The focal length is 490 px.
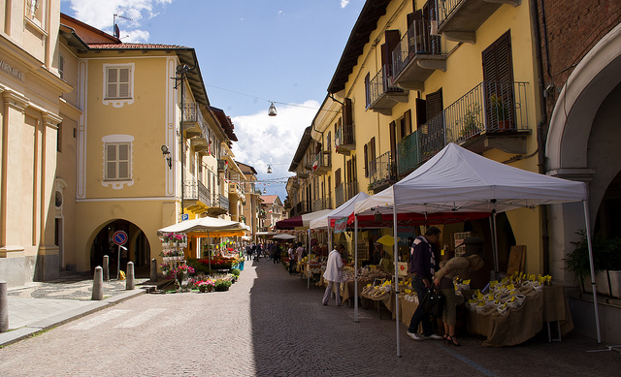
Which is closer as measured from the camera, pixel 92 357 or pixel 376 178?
pixel 92 357

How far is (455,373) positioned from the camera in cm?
584

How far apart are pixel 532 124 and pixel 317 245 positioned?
2146cm

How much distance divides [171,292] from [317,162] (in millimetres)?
19026

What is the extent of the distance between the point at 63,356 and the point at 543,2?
993 cm

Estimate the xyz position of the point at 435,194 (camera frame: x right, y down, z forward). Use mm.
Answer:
(1893, 88, 7406)

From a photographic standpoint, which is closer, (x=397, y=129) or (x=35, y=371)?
(x=35, y=371)

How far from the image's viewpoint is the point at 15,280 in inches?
612

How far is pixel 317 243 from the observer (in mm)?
33000

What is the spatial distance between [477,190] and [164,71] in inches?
778

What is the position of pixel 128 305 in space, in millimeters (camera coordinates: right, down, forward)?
(-4936, 3185, 13234)

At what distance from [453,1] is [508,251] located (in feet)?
19.3

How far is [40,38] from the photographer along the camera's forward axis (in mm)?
17594

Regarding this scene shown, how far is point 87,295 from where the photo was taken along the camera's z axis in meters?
14.6

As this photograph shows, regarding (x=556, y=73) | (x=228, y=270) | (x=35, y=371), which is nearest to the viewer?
(x=35, y=371)

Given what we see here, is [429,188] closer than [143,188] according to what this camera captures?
Yes

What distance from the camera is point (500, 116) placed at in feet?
31.3

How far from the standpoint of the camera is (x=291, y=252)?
2692cm

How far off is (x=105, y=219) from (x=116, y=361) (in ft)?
58.4

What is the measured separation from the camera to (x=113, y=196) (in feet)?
76.4

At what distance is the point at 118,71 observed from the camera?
77.6 ft

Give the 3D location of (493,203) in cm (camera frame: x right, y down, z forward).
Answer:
(331, 26, 883)

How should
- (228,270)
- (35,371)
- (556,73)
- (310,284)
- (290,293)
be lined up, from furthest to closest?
(228,270)
(310,284)
(290,293)
(556,73)
(35,371)
